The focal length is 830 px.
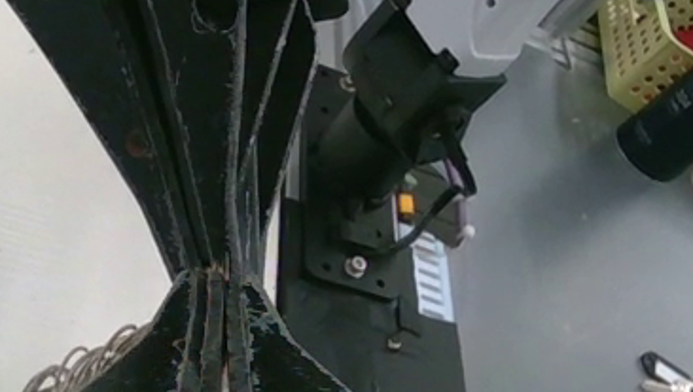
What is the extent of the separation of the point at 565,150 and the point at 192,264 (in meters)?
0.646

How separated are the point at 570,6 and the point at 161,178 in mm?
362

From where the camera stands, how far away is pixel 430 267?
1.931 ft

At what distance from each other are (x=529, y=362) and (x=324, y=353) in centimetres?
16.7

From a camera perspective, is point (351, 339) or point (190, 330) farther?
point (351, 339)

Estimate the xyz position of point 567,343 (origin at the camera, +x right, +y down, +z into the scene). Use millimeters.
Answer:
(156, 107, 620)

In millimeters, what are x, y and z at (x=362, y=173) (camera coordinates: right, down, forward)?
(9, -15, 561)

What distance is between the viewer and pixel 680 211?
2.651 ft

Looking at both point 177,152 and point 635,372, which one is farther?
point 635,372

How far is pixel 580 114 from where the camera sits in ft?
2.681

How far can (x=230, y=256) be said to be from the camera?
0.503 ft

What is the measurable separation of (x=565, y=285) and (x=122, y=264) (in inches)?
13.94

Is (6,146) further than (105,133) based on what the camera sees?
Yes

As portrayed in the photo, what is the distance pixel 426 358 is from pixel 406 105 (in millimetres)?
163

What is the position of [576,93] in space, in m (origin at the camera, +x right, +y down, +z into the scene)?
(0.221, -0.100, 0.841)

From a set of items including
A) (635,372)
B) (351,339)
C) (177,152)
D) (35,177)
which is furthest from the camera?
(635,372)

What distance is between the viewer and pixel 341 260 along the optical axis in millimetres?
541

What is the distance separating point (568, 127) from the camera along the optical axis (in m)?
0.796

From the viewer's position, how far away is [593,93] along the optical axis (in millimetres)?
858

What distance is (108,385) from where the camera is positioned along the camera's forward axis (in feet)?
0.288

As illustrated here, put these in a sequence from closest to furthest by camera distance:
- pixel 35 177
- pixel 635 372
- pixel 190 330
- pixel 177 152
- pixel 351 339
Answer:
pixel 190 330
pixel 177 152
pixel 35 177
pixel 351 339
pixel 635 372

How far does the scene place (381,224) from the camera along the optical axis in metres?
0.575

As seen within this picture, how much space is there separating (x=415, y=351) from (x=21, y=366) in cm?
24.9
